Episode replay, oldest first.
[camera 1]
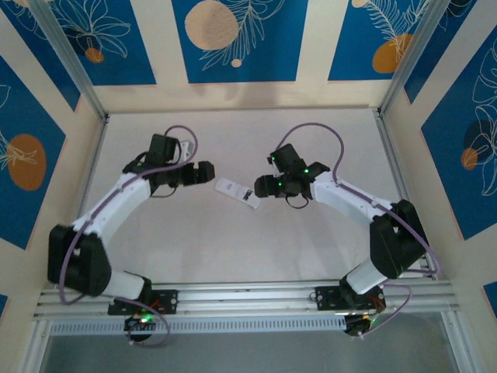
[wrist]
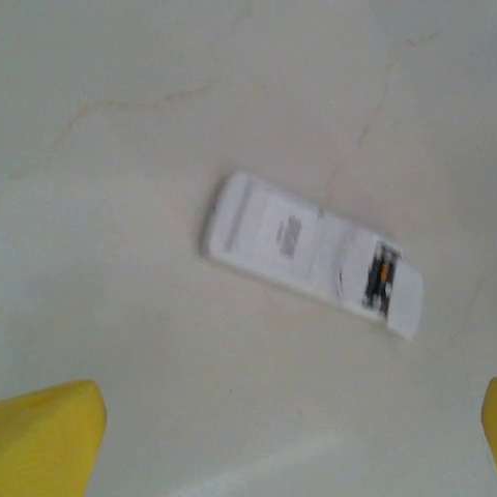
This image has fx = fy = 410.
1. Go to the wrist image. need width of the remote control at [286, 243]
Approximately 55 millimetres.
